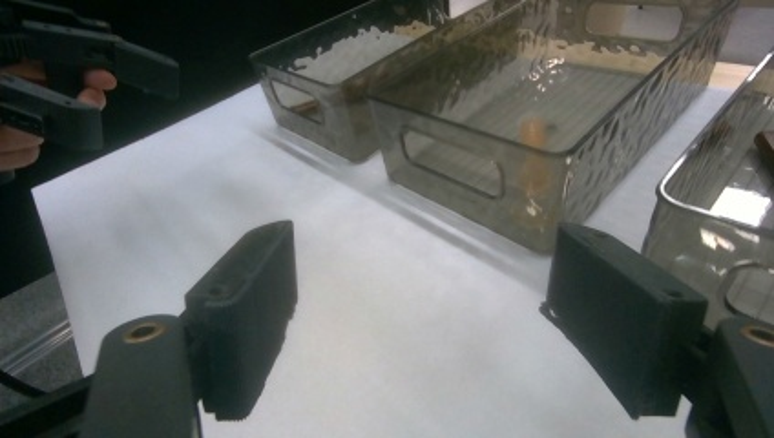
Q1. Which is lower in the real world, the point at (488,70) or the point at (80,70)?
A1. the point at (488,70)

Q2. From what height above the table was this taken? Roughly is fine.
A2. 0.20 m

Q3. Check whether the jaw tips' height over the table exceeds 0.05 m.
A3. yes

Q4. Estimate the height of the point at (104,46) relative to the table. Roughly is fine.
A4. 0.14 m

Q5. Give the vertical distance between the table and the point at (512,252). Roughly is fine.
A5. 0.00 m

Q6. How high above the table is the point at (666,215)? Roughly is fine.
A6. 0.07 m

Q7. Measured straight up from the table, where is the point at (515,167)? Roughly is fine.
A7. 0.06 m

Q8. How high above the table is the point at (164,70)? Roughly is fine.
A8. 0.12 m

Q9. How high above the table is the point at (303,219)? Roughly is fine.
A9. 0.00 m

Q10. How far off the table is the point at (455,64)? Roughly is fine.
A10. 0.06 m

